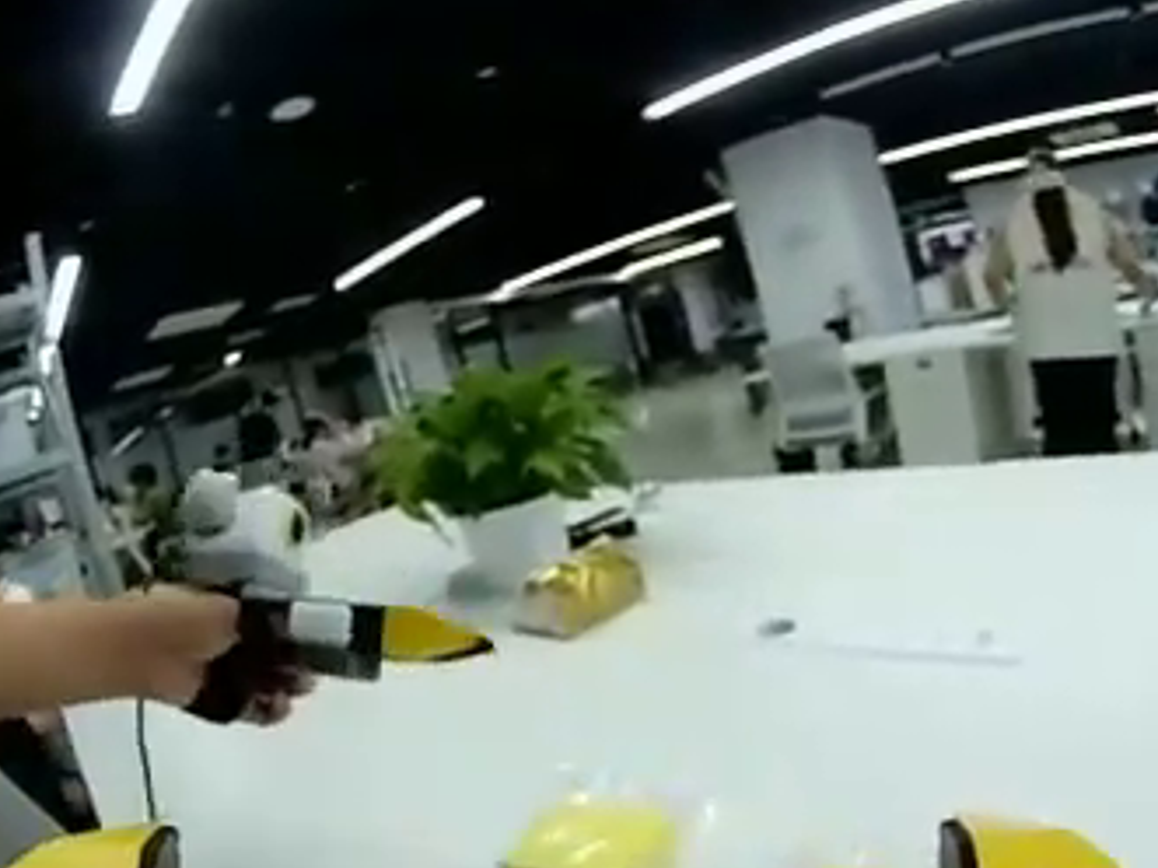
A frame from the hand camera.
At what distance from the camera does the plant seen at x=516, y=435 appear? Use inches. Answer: 37.4 in
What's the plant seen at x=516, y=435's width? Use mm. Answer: 183 mm
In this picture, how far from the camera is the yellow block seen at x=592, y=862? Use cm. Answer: 36.5 cm
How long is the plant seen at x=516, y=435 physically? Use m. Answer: 0.349 m
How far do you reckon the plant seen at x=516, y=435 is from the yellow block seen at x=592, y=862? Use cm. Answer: 65.6 cm
